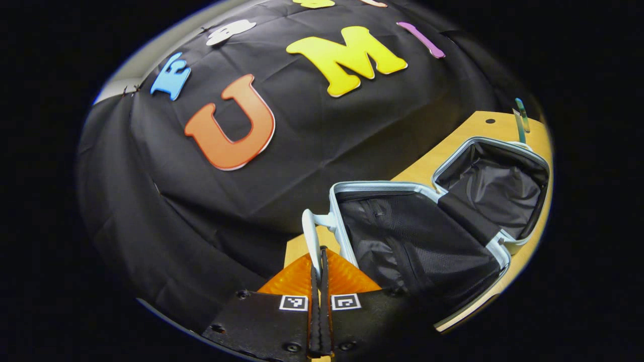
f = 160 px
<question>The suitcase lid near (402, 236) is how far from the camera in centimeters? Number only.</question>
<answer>17.2</answer>
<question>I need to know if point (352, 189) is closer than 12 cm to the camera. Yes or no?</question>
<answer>No</answer>
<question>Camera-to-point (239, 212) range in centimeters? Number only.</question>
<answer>44.9</answer>
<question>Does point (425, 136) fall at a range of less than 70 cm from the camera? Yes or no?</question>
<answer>Yes</answer>
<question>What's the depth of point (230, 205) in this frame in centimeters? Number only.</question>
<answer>43.9</answer>
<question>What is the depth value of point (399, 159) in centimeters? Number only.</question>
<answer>46.3</answer>
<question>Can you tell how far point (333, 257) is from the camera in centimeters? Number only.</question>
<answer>12.0</answer>
